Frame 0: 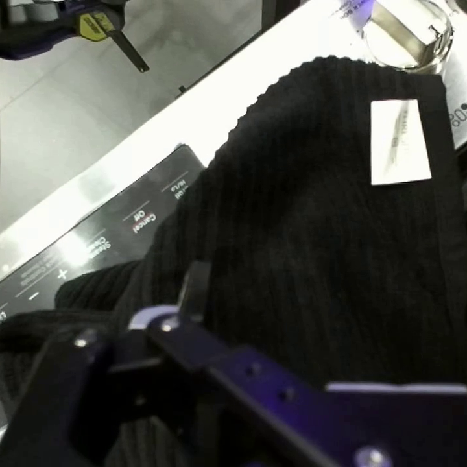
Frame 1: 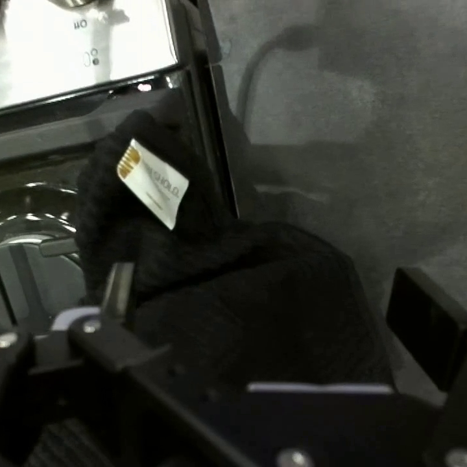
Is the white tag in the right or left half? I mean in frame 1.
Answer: Left.
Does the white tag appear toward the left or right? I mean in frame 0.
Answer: Right.
